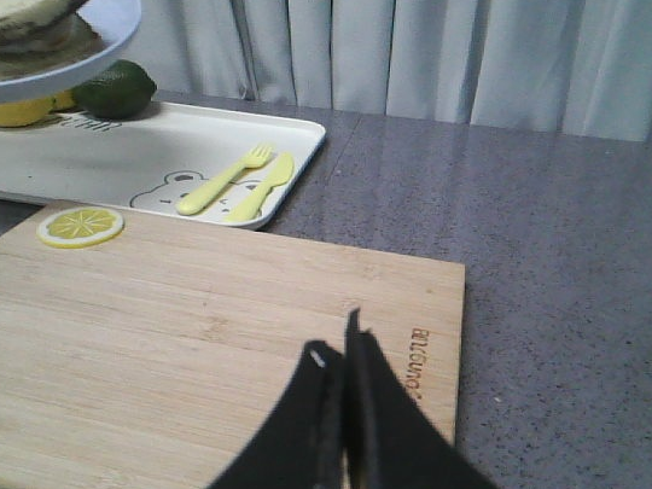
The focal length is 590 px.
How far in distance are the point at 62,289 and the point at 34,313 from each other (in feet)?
0.084

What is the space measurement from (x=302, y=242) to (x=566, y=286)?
0.655 ft

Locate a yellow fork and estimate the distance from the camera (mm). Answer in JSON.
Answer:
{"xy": [223, 180], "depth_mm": 547}

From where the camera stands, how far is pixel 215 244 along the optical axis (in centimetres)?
44.0

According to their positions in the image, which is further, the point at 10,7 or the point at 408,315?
the point at 10,7

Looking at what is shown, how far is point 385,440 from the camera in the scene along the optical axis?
0.259ft

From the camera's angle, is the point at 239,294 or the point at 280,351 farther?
the point at 239,294

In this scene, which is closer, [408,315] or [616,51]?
[408,315]

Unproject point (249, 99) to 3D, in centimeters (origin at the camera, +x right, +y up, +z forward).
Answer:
(-10.4, 19.6, 80.0)

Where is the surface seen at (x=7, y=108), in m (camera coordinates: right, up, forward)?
(-0.334, 0.144, 0.628)

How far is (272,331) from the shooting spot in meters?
0.358

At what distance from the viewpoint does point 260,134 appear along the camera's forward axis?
67.5 cm

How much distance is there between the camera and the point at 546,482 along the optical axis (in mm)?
294

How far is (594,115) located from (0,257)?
2.103 feet

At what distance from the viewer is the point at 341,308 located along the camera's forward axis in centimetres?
37.9

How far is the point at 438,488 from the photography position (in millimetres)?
68

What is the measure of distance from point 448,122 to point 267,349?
0.506 m

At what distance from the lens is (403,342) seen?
0.354 m
